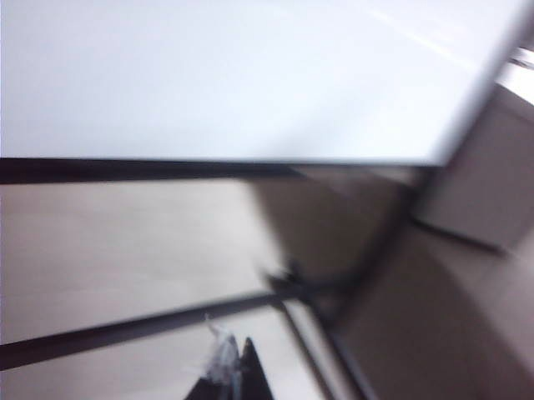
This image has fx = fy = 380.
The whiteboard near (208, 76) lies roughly 369 mm from the fingertips.
